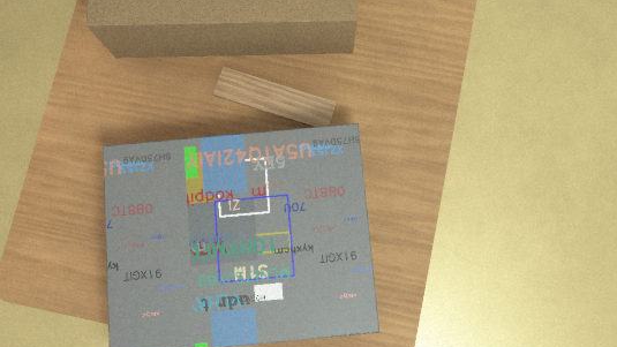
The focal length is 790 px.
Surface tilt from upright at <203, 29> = 0 deg
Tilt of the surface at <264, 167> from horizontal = 0 deg
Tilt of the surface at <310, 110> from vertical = 90 deg
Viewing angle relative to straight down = 8 deg
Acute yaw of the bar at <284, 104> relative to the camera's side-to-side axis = 18 deg
